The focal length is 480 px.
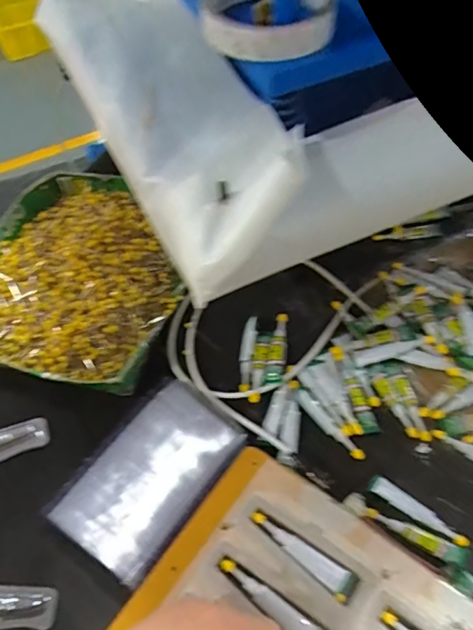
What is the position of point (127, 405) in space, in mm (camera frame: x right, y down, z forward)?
(-100, 84, 449)

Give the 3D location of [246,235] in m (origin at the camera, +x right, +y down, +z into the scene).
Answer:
(0.007, -0.052, 0.319)

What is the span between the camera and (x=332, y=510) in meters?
0.369

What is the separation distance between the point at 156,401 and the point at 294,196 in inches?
9.15

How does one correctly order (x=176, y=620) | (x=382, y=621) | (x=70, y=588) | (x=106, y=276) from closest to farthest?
(x=176, y=620) → (x=382, y=621) → (x=70, y=588) → (x=106, y=276)

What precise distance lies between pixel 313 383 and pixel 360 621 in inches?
7.76

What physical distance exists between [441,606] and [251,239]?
0.287 meters

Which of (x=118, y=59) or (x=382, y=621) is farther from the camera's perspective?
(x=118, y=59)

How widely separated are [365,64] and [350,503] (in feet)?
1.080

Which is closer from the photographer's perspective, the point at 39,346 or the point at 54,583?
the point at 54,583

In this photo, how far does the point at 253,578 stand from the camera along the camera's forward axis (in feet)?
1.146

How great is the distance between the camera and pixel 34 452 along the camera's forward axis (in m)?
0.447

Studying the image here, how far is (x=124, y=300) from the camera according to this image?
49.1 cm

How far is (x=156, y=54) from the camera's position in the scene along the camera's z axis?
1.448ft

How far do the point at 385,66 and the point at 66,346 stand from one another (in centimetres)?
35.8

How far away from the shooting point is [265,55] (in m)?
0.310

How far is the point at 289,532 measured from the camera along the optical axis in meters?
0.366

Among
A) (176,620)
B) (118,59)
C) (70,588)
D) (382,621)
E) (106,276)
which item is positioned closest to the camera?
(176,620)

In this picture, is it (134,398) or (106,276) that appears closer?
(134,398)

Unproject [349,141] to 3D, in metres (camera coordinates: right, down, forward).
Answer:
(0.085, -0.131, 0.364)

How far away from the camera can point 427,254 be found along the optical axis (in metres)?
0.547

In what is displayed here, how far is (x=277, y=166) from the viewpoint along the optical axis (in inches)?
11.82

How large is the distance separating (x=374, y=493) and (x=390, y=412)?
0.254 feet
